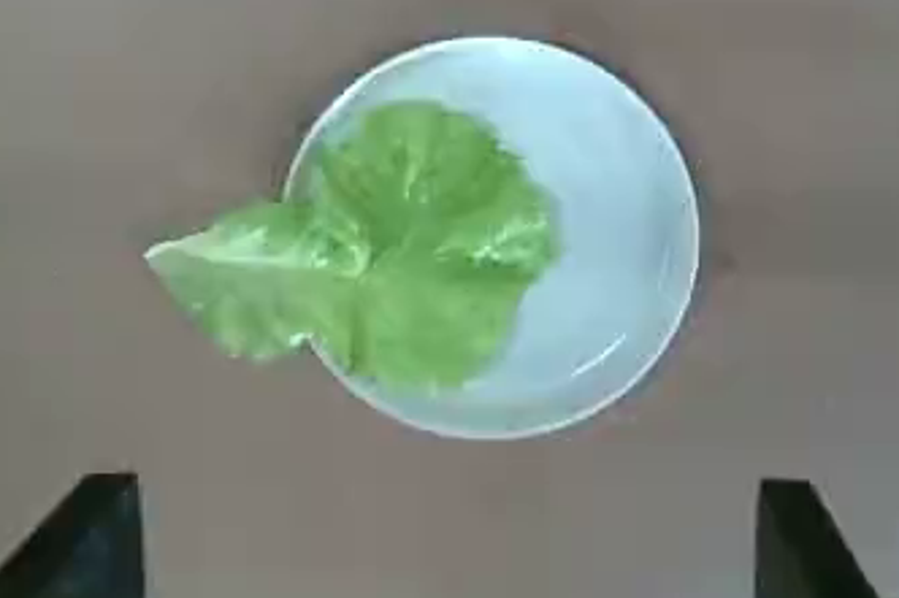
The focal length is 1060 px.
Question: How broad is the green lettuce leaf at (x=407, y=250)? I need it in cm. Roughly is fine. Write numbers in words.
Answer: sixteen centimetres

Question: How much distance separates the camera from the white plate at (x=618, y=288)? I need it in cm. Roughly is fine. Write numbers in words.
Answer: forty-eight centimetres

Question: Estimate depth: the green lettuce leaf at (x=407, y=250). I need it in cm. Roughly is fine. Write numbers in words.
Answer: forty-six centimetres

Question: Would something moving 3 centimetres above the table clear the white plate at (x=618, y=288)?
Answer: yes

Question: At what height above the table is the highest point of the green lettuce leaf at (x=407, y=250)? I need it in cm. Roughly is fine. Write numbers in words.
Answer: three centimetres

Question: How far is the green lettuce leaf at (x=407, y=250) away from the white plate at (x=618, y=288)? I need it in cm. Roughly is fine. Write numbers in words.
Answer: ten centimetres

